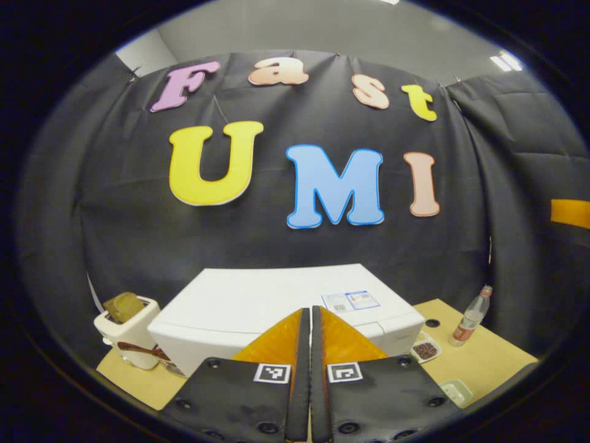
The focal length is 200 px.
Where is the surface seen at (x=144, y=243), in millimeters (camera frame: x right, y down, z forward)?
(-525, 81, 533)

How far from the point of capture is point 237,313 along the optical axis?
0.895 feet

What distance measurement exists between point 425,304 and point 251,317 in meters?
0.71

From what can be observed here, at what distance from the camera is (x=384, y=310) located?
26.6cm

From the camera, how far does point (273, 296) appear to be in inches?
13.32

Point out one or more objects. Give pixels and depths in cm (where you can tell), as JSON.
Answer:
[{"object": "white microwave oven", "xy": [272, 301], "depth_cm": 31.8}, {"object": "cream toaster", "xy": [128, 329]}, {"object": "plastic bottle", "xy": [471, 319]}]

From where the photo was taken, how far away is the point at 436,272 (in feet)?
2.36

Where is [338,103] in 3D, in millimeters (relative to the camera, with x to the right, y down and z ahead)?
(173, -560, 669)

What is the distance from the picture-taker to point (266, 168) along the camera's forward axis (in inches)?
25.13

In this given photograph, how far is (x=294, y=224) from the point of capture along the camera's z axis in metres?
0.65

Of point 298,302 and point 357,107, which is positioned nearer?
point 298,302

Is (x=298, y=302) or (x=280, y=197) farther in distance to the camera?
(x=280, y=197)

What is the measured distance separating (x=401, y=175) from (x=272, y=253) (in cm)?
62.0

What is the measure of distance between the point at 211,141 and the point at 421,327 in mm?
811

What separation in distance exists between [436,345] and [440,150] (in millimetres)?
974

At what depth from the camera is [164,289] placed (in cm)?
54.6

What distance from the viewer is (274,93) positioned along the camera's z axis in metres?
0.63

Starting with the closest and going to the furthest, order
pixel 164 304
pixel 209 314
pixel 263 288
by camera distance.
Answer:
pixel 209 314 < pixel 263 288 < pixel 164 304
